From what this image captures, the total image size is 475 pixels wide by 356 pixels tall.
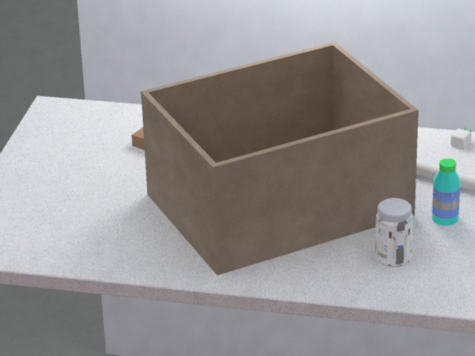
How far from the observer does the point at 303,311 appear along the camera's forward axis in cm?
287.2

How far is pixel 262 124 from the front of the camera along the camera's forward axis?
3197 millimetres

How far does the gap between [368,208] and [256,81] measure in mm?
330

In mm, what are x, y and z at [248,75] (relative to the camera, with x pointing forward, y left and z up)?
(3128, -20, 190)

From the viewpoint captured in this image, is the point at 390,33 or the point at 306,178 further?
the point at 390,33

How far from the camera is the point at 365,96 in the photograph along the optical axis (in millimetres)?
3115

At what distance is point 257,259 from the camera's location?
2960 mm

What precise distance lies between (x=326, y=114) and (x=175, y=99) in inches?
13.18

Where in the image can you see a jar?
(394,232)

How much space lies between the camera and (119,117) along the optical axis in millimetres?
3415

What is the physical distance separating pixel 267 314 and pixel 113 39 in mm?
795

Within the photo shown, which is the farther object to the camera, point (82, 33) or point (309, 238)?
point (82, 33)

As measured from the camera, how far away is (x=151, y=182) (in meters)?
3.122

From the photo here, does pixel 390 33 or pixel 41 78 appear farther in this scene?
pixel 41 78

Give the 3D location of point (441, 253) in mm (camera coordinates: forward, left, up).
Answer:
(2975, -359, -132)

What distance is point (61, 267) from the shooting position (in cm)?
296.7

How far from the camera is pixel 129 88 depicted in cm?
385.1

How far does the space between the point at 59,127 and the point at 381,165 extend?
2.409 ft
